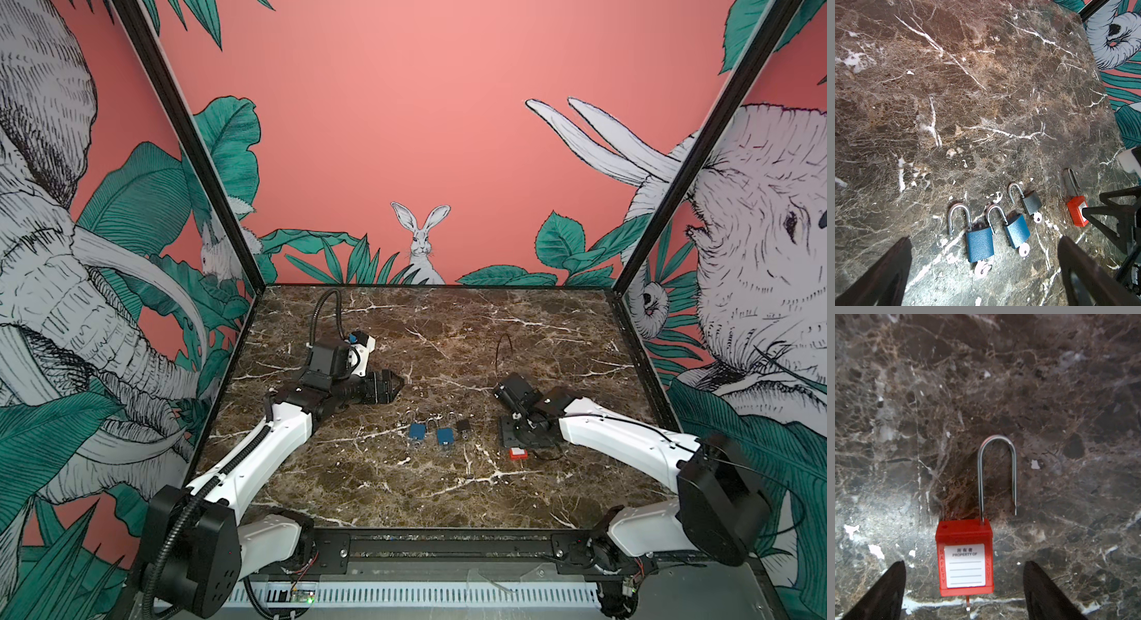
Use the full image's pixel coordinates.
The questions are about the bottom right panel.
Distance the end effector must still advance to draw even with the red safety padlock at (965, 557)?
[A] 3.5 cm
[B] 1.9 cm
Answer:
[B]
